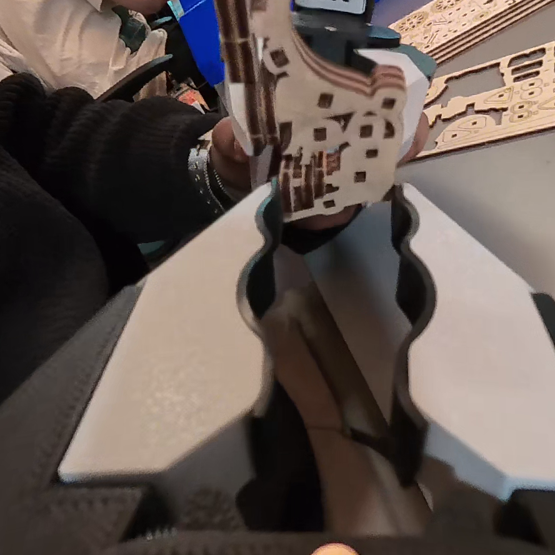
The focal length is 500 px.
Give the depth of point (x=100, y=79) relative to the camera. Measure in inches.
~44.9 inches.
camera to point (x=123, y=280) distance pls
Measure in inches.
~17.0 inches.
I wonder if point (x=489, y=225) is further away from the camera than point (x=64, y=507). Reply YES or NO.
YES.
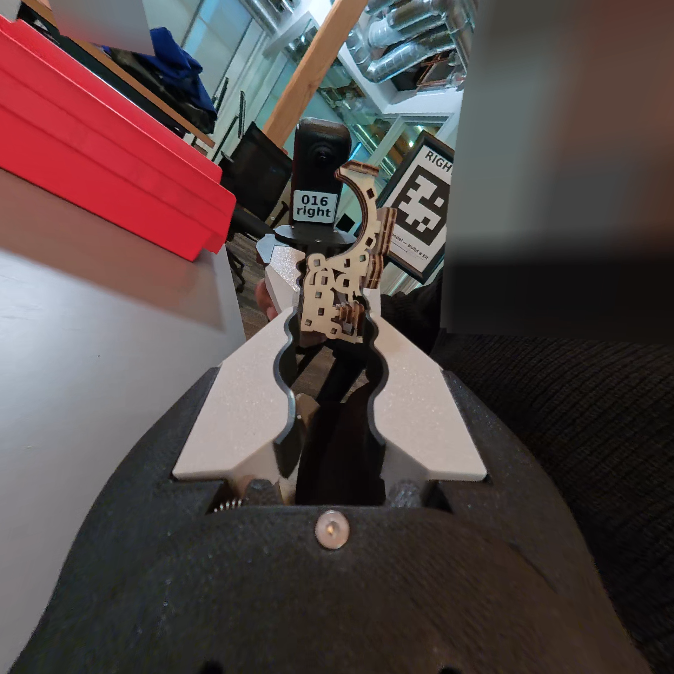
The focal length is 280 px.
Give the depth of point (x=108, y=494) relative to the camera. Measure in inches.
~2.3 inches.
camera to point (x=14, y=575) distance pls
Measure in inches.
~3.6 inches.
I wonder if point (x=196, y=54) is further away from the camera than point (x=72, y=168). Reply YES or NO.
YES.
